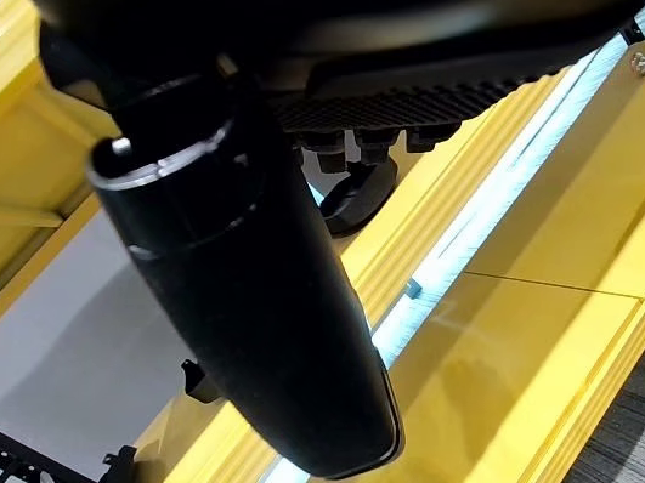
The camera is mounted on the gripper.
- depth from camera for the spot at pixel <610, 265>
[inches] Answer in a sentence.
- Seen from the camera, the spot at pixel <610, 265> lies at a depth of 22.1 inches.
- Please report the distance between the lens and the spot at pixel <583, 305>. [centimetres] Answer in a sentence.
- The spot at pixel <583, 305> appears at a camera distance of 54.4 centimetres.
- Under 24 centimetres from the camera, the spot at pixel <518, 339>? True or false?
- false
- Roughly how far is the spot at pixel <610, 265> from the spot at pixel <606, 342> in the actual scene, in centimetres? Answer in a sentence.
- The spot at pixel <610, 265> and the spot at pixel <606, 342> are 15.0 centimetres apart.
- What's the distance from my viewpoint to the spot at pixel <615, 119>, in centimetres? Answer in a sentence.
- The distance between the lens and the spot at pixel <615, 119> is 84.2 centimetres.
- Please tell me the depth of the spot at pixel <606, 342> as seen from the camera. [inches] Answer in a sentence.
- From the viewpoint of this photo, the spot at pixel <606, 342> is 18.7 inches away.
